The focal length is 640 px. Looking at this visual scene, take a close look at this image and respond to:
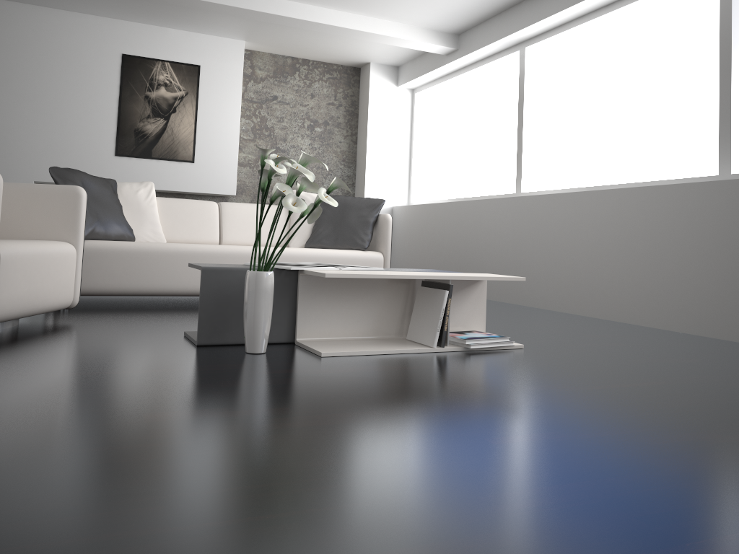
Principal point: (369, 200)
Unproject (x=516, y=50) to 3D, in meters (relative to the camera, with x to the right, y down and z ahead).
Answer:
(1.31, -1.34, 5.67)

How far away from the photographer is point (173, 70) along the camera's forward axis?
20.9 feet

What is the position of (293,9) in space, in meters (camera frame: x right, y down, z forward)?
(-0.66, -1.66, 5.51)

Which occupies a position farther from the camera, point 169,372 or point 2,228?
point 2,228

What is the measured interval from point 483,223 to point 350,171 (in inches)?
88.3

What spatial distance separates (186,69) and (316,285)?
4.39 meters

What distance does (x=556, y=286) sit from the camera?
4674 mm

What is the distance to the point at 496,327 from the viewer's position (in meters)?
3.53

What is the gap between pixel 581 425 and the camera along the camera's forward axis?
1.60 meters

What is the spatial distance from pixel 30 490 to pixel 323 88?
6495 millimetres

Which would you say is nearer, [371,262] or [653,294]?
[653,294]

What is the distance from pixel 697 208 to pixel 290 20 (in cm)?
361

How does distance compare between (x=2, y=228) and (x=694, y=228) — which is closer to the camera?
(x=2, y=228)

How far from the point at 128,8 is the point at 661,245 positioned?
4909mm

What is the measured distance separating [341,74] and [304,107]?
0.62 metres

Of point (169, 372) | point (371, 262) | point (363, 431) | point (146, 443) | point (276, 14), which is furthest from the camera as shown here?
point (276, 14)

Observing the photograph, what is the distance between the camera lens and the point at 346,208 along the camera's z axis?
483cm

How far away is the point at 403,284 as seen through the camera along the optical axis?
2889 mm

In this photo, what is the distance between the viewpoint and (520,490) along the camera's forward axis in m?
1.16

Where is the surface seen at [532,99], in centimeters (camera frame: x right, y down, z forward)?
(143, -88, 556)

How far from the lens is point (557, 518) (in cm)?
104

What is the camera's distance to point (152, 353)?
7.65 ft

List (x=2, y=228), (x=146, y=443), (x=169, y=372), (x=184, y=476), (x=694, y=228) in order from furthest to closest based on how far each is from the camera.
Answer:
(x=694, y=228) → (x=2, y=228) → (x=169, y=372) → (x=146, y=443) → (x=184, y=476)
